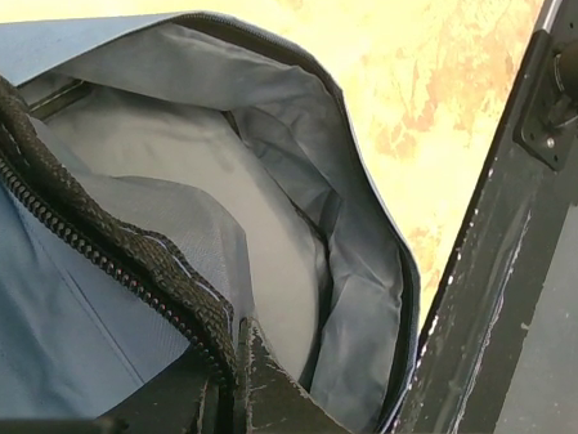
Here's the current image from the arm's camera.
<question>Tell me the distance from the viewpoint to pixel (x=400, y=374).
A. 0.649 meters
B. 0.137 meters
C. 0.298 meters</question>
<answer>C.</answer>
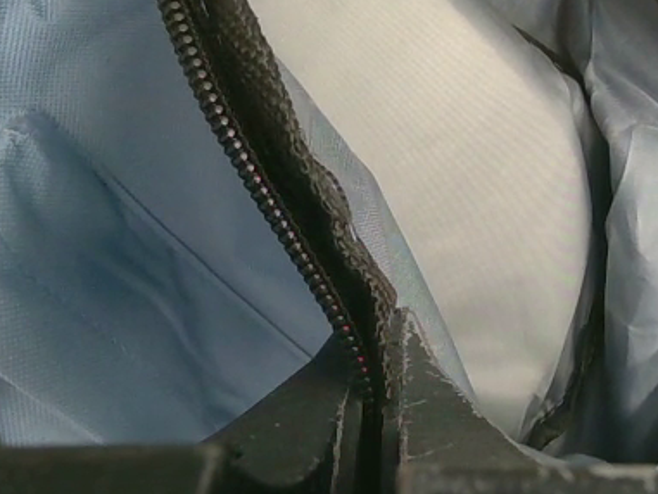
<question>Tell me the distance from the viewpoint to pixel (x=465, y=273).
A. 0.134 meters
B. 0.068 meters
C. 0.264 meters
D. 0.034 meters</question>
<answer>C.</answer>
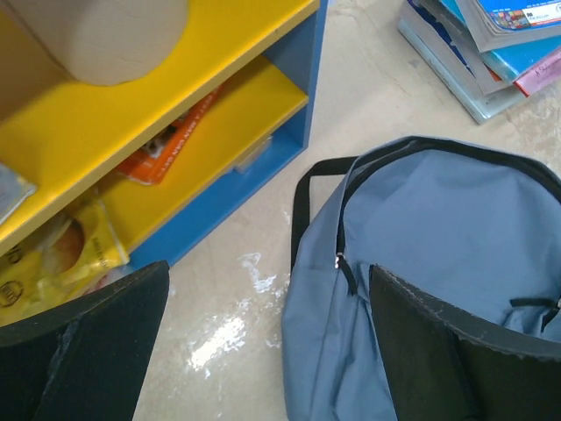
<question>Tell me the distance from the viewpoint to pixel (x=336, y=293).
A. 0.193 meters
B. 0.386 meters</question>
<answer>B.</answer>
